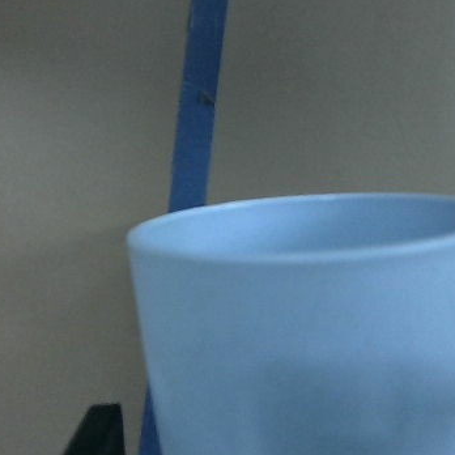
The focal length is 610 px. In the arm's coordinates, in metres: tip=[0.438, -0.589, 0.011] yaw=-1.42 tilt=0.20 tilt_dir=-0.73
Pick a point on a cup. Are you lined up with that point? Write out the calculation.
Cup: pixel (322, 331)
Spot straight below the gripper: (304, 415)
Offset right in the image ≈ -0.002 m
Offset up in the image ≈ 0.028 m
Image right, in the arm's axes = (cos(yaw), sin(yaw)) = (cos(-1.42), sin(-1.42)) = (0.150, -0.989)
Image up, in the arm's axes = (-sin(yaw), cos(yaw)) = (0.989, 0.150)
Move = offset right × image right + offset up × image up = -0.002 × (0.150, -0.989) + 0.028 × (0.989, 0.150) = (0.027, 0.006) m
Target = tip + move = (0.438, -0.589) + (0.027, 0.006) = (0.465, -0.583) m
Length of the move = √(0.027² + 0.006²) = 0.028 m
Lined up (within 0.02 m)? 0.028 ≥ 0.02, so no
